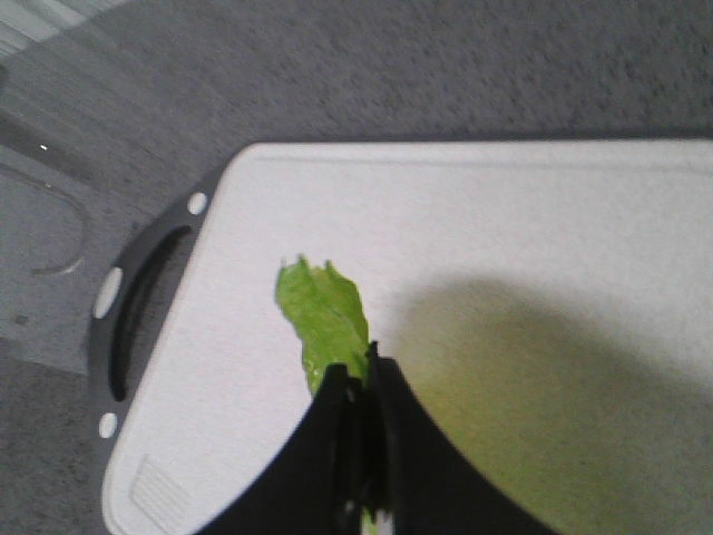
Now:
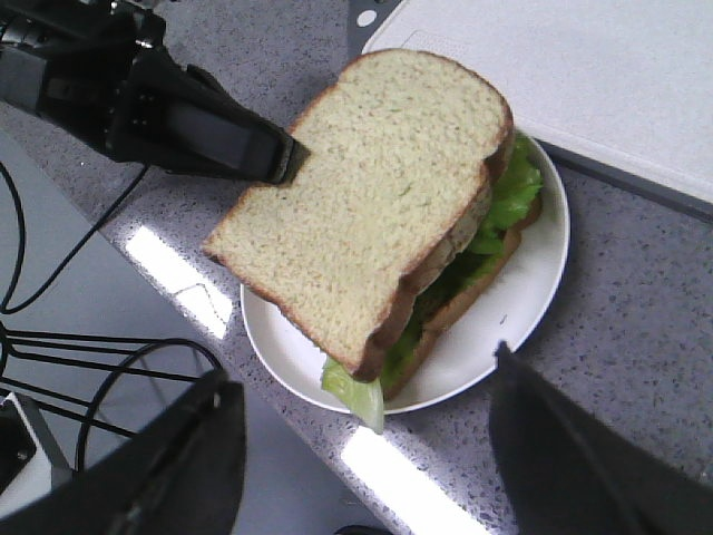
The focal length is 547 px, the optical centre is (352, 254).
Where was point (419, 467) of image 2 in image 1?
out of view
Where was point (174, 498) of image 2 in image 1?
on the gripper
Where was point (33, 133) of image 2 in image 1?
out of view
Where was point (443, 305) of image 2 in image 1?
out of view
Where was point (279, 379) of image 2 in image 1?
out of view
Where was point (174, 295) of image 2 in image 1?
out of view
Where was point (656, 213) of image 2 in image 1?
out of view
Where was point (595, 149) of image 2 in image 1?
out of view
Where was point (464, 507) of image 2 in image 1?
out of view
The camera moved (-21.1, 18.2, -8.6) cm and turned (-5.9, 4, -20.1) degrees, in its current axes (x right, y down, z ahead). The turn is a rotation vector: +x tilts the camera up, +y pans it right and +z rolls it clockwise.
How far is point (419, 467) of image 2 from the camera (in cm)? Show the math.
Same point in image 1: out of view, so can't triangulate
Estimated depth ≈ 25.1 cm
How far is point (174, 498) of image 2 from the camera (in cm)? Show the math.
Same point in image 1: it moves with the camera, so can't triangulate
Estimated depth ≈ 8.0 cm
